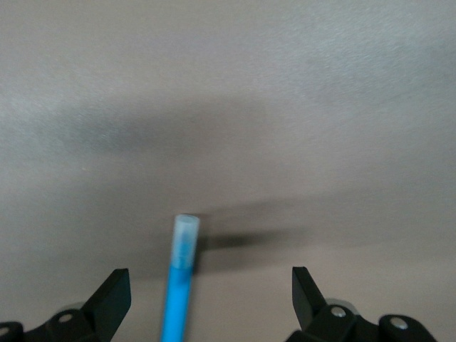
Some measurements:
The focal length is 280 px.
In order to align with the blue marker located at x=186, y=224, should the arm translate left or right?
left
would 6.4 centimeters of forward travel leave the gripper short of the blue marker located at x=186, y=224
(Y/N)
N
